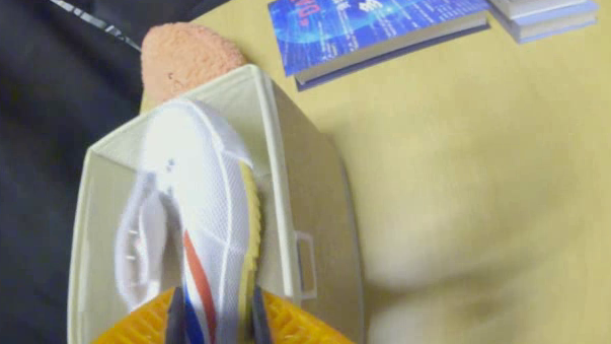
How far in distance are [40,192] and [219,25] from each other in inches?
19.41

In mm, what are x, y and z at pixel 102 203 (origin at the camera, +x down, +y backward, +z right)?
(32, -249, -174)

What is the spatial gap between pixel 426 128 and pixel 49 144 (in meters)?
0.625

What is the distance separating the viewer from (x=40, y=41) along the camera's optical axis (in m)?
0.468

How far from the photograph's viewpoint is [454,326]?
252mm

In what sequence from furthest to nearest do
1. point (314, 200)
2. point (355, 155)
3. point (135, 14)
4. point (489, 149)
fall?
point (135, 14) > point (355, 155) > point (489, 149) > point (314, 200)

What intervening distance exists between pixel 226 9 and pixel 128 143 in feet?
1.457

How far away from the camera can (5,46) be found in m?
0.399

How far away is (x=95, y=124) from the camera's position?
59.5cm

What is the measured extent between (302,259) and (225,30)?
520 mm

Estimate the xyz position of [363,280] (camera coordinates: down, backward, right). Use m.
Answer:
(0.119, -0.307, 0.061)

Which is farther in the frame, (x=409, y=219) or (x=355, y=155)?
(x=355, y=155)

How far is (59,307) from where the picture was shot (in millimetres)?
441

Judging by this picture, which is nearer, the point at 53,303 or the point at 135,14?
the point at 53,303

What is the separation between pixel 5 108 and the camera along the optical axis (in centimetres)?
40.7

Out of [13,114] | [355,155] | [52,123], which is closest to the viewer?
[355,155]

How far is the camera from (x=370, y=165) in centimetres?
34.3

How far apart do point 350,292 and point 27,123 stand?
0.619 meters

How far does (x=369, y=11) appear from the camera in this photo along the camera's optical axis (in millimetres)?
356

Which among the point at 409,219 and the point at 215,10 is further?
the point at 215,10

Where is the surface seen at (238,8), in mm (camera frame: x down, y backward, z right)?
(-344, -534, -105)

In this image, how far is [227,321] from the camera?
12.4cm

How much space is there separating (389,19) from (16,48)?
66.4cm
